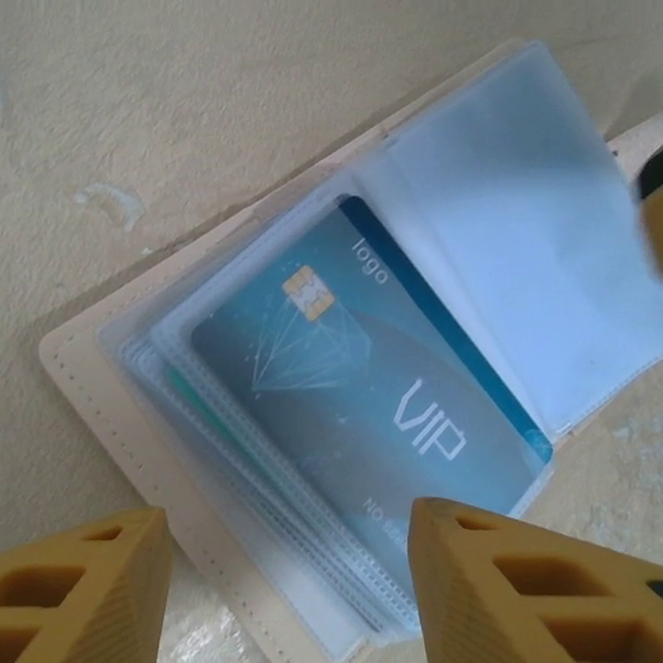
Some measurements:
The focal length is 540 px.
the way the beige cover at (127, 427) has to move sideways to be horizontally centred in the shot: right.
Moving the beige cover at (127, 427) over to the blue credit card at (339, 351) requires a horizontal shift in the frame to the right.
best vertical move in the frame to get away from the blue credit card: down
